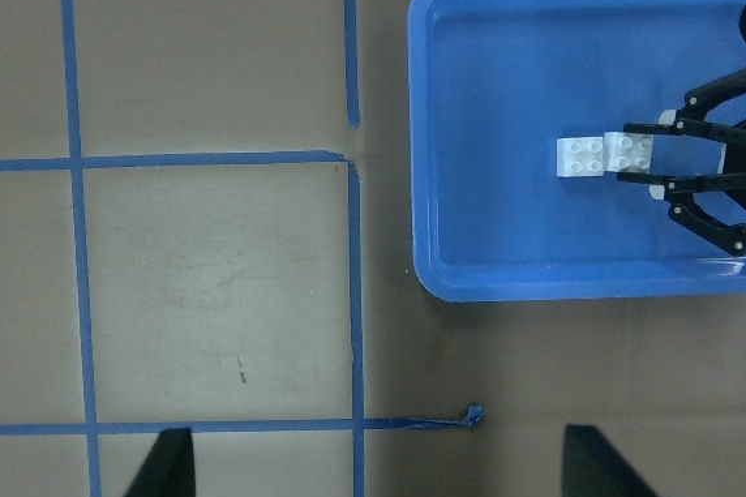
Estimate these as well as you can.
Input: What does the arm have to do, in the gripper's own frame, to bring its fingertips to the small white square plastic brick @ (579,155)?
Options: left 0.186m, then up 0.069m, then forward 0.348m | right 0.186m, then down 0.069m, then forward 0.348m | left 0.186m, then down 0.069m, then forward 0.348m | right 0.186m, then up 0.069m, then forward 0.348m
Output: right 0.186m, then up 0.069m, then forward 0.348m
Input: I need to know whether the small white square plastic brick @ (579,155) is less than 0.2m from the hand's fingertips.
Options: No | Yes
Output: No
